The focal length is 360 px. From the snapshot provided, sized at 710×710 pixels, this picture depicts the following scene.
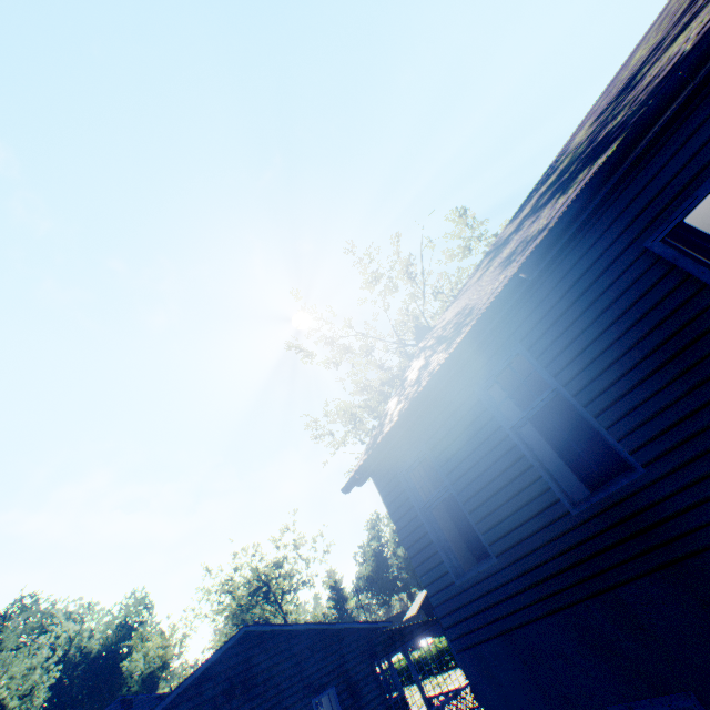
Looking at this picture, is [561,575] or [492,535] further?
[492,535]

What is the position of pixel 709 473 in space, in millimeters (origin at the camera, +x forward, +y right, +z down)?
(3482, 3477, 1159)

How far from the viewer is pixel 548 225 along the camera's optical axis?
4.71 meters

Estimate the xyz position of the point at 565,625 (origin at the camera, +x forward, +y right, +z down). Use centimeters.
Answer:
(451, 267, 343)

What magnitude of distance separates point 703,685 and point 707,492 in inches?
74.6

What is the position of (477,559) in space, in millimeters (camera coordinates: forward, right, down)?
(5992, 2069, 3455)

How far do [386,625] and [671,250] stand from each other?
18.6 meters

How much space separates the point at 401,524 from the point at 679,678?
4099 mm

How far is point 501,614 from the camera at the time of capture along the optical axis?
17.1 feet

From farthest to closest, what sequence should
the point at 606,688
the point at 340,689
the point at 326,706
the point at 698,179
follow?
the point at 326,706, the point at 340,689, the point at 606,688, the point at 698,179

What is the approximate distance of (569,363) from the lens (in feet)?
14.8

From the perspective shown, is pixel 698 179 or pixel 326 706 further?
pixel 326 706

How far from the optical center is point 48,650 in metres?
35.3

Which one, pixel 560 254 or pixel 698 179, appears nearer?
pixel 698 179

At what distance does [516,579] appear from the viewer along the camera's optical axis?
16.5 feet

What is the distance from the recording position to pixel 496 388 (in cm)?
1279

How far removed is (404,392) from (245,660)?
13.3 metres

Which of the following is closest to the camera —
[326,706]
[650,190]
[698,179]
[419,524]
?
[698,179]

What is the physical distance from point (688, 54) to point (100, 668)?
106754mm

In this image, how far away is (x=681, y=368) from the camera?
12.0 ft

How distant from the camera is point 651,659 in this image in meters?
3.81

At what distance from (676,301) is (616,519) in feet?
8.25

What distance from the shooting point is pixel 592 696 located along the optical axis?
425 cm
